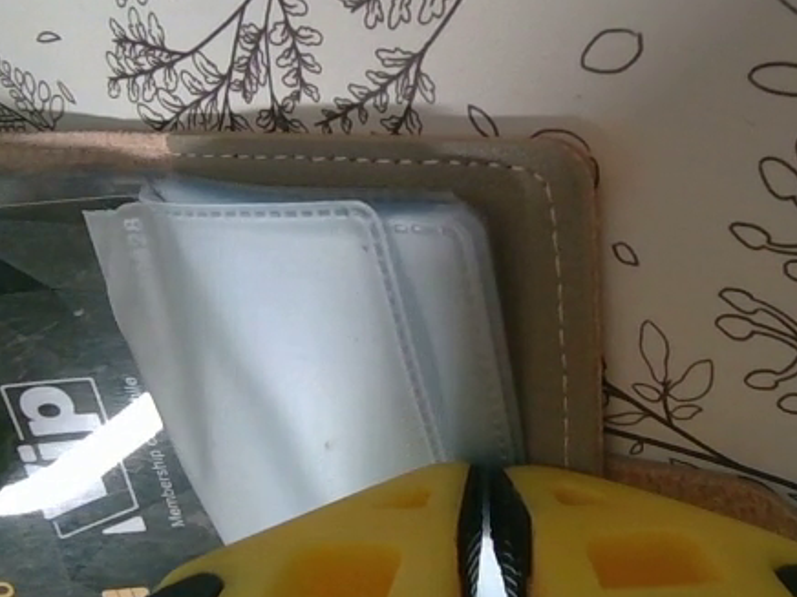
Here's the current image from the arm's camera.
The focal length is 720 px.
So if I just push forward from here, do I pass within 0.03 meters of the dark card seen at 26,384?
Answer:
No.
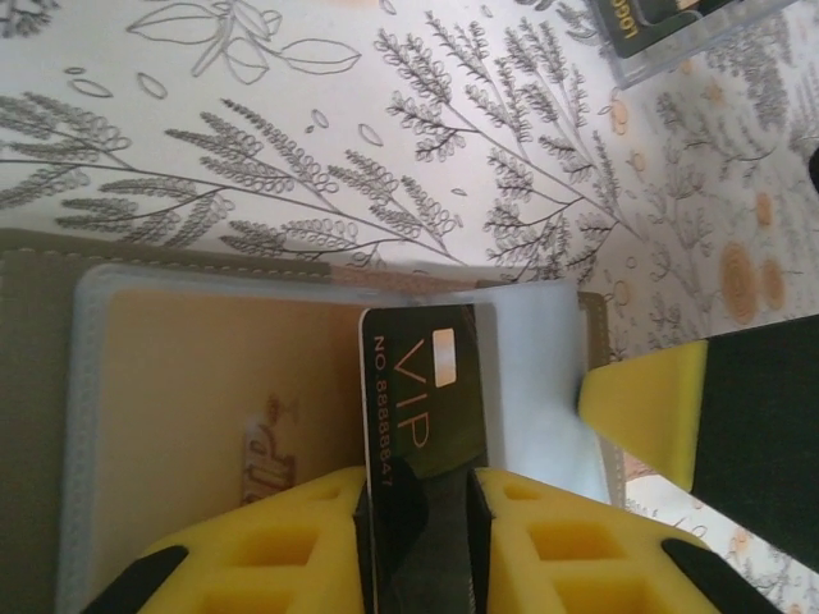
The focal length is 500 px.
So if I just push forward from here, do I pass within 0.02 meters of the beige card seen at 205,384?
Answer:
No.
